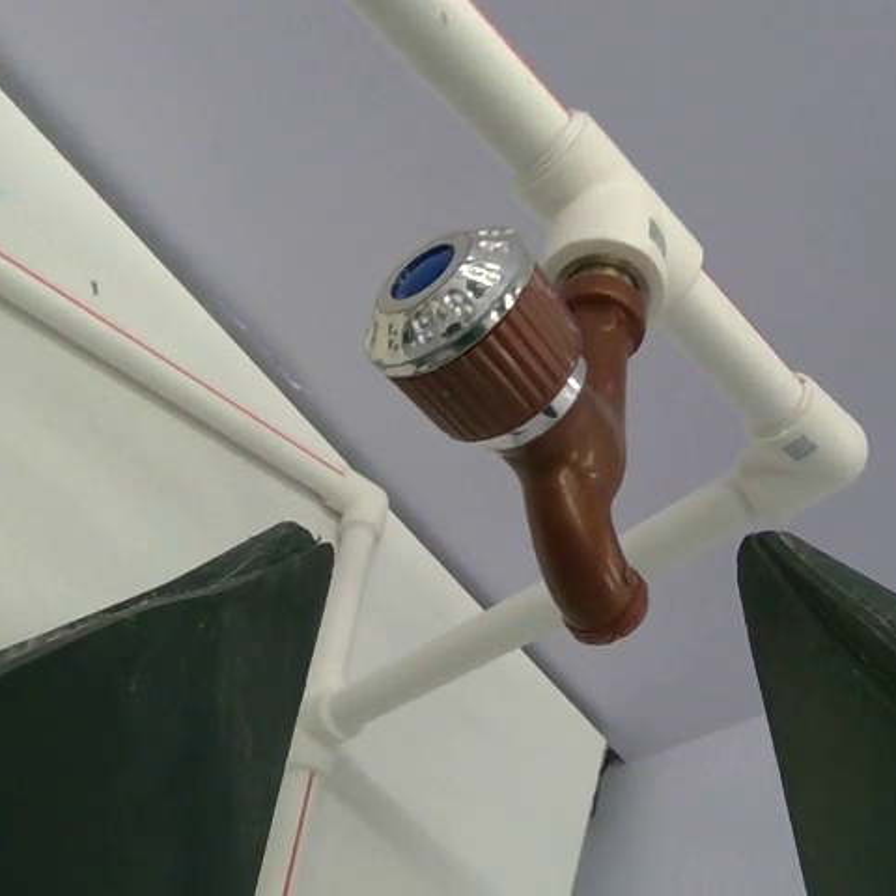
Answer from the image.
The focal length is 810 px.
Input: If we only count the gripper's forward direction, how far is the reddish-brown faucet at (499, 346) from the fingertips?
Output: Around 2.8 cm to go.
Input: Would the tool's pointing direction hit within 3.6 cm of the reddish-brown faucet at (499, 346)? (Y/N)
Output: Y
